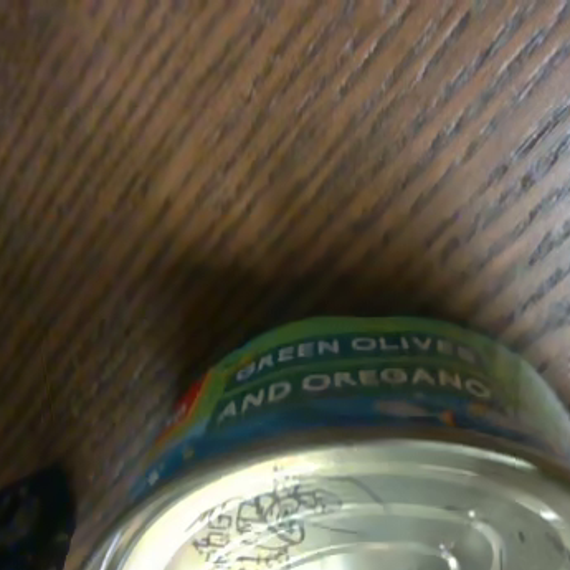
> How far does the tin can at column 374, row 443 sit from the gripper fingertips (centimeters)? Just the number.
4
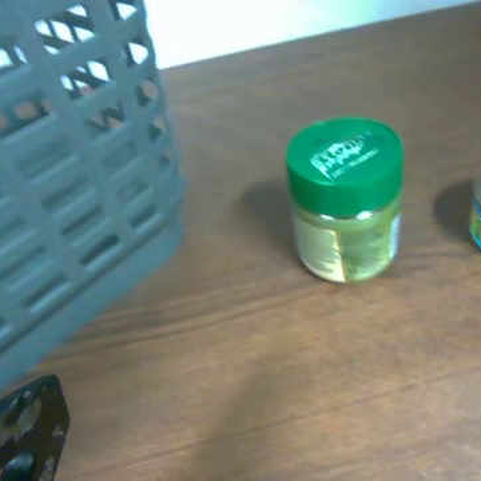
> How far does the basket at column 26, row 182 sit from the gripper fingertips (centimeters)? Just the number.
19
